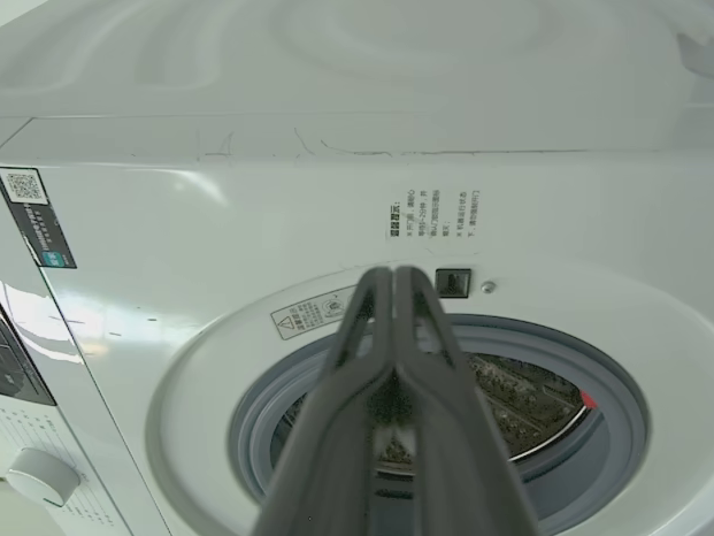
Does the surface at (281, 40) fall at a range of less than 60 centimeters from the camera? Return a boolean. true
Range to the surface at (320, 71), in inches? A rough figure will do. Estimated at 15 inches.
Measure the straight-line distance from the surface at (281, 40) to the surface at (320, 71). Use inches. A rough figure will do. Roughly 3 inches in a straight line.
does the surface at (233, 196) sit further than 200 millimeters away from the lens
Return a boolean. true
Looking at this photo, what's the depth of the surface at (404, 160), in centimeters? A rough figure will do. Close to 28 centimeters.
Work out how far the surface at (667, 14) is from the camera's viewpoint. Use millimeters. 477 millimeters.
